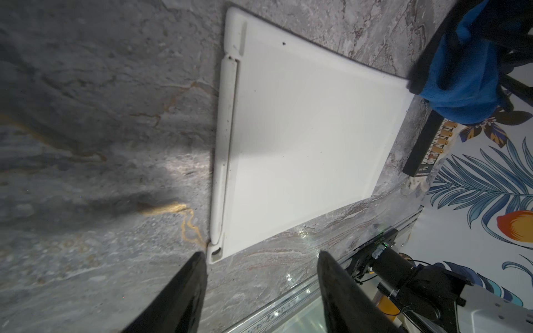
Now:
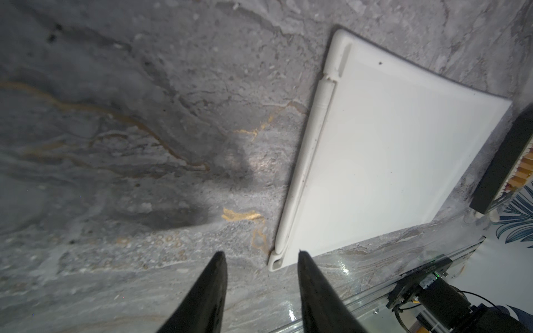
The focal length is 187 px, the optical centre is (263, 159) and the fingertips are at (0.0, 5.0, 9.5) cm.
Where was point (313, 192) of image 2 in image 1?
[241, 177]
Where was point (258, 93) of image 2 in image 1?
[151, 72]
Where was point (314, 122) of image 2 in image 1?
[223, 103]
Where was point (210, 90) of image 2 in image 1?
[85, 69]
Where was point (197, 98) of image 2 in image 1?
[69, 78]
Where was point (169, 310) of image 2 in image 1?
[90, 326]
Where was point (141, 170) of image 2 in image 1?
[5, 165]
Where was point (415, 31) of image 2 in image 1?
[316, 14]
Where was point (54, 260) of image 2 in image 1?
out of view
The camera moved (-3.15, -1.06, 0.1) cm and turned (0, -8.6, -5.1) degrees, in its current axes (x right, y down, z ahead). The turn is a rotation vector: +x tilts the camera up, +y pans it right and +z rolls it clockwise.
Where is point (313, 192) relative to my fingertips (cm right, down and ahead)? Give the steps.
In image 1: (241, 177)
Lens distortion: small
Without the rotation = (241, 177) rotated by (0, 8.6, 5.1) degrees = (268, 176)
Parallax in x = 268 - 313 = -45 px
Pixels from centre = 268 - 263 = 5 px
Depth = (focal length * move right - pixels from centre * move ahead) / parallax = (187 * (-3.15) - 5 * 0.1) / (-45) = (-589.05 - 0.5) / (-45) = -589.55 / (-45) = 13.1 cm
Right of the camera = (x - centre x) * depth / focal length = (313 - 263) * 13.1 / 187 = 3.5 cm
Down from the camera = (y - centre y) * depth / focal length = (192 - 159) * 13.1 / 187 = 2.3 cm
From the fingertips = (right, down, depth) - fingertips = (3.5, 2.3, 13.1) - (0.0, 5.0, 9.5) = (3.5, -2.7, 3.6) cm
Is that point where the fingertips would close? no
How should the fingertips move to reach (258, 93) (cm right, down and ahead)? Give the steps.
In image 1: (151, 72)
Lens distortion: small
Without the rotation = (151, 72) rotated by (0, 8.6, 5.1) degrees = (194, 70)
Parallax in x = 194 - 258 = -64 px
Pixels from centre = 194 - 263 = -69 px
Depth = (focal length * move right - pixels from centre * move ahead) / parallax = (187 * (-3.15) - (-69) * 0.1) / (-64) = (-589.05 - (-6.9)) / (-64) = -582.15 / (-64) = 9.1 cm
Right of the camera ~ -0.2 cm
Down from the camera ~ -3.0 cm
From the fingertips = (right, down, depth) - fingertips = (-0.2, -3.0, 9.1) - (0.0, 5.0, 9.5) = (-0.2, -8.0, -0.4) cm
Is that point where the fingertips would close? no
